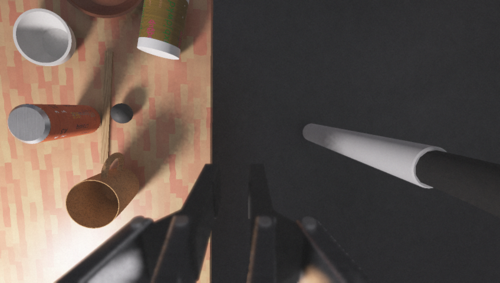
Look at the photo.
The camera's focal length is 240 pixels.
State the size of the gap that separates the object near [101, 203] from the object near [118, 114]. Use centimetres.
5
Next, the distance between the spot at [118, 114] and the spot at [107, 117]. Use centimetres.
5
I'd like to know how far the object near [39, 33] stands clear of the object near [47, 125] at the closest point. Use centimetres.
7
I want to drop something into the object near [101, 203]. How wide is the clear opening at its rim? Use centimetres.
8
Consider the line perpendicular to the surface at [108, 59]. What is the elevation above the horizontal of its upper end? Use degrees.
90
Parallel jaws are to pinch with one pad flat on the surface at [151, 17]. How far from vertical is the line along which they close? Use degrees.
17
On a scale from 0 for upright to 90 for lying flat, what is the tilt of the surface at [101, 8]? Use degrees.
65
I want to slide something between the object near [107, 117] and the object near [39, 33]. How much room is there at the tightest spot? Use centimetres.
4
